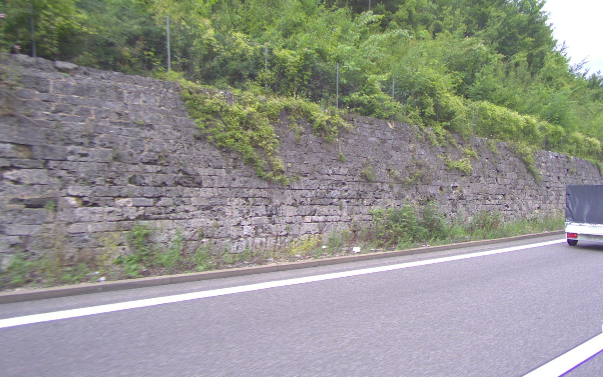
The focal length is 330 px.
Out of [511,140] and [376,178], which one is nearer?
[376,178]

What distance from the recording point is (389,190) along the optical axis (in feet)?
33.4

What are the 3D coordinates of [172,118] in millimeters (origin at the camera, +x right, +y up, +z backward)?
(-2797, 1443, -7114)

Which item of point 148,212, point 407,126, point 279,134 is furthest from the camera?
point 407,126

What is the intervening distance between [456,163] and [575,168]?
43.7ft

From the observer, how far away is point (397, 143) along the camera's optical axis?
10948 mm

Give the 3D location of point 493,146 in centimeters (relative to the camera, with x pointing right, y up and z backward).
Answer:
(835, 175, -1436)

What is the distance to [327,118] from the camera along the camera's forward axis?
9.48 m

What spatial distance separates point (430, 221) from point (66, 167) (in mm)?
9254

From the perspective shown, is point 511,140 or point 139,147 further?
point 511,140

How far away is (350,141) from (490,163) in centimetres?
775

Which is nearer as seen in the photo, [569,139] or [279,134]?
[279,134]

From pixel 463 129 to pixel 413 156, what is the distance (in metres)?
3.84

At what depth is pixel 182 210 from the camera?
265 inches

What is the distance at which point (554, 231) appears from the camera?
911 cm

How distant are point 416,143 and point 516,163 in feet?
23.8

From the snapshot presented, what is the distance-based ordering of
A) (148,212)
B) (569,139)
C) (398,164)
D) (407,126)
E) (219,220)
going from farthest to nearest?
(569,139), (407,126), (398,164), (219,220), (148,212)

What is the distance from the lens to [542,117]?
796 inches

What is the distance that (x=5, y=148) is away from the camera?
5524 millimetres

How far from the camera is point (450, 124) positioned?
528 inches

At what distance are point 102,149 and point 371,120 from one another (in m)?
7.56

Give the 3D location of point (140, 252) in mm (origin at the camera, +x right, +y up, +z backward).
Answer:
(-3011, -1152, -6098)

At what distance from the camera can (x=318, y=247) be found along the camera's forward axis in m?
7.84
